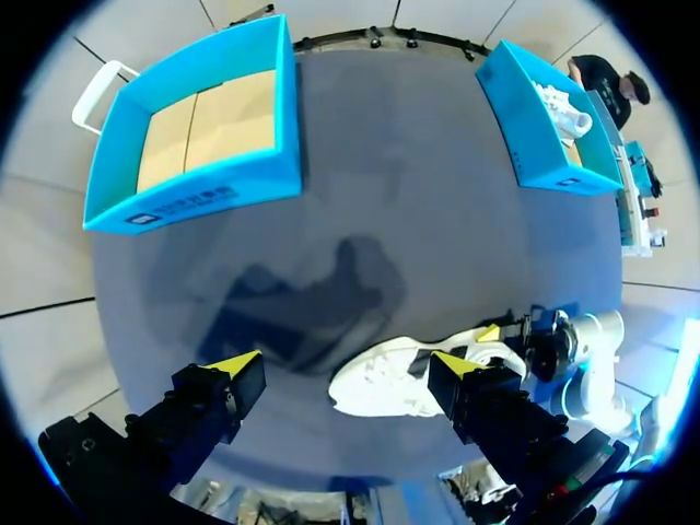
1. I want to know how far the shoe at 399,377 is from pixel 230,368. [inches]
9.9
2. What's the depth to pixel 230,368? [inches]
3.1
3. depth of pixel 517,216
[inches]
13.6
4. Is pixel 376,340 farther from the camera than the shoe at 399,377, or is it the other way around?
pixel 376,340
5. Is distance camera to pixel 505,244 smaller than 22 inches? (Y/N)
Y
